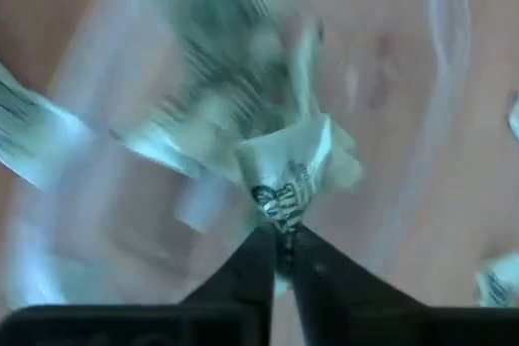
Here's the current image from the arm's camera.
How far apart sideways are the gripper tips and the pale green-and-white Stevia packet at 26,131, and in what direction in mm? Left by 83mm
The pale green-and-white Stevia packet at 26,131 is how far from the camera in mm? 103mm
